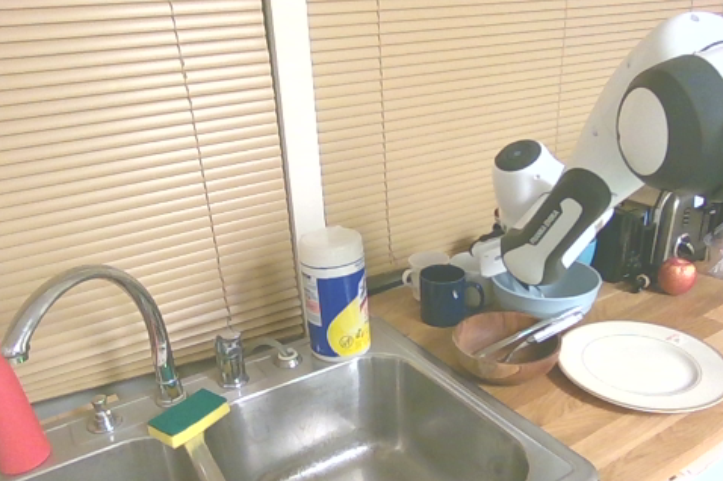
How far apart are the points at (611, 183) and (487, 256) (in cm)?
36.9
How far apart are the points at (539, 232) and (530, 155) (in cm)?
14.6
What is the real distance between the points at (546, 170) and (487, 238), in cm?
18.4
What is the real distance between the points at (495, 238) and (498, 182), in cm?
13.9
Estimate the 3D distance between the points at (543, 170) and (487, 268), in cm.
24.1
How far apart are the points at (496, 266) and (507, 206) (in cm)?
16.0
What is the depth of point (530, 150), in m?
0.85
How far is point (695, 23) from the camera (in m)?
0.52
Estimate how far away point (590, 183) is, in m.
0.65
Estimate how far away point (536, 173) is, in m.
0.83
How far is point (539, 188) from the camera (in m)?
0.85
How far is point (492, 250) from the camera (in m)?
0.99
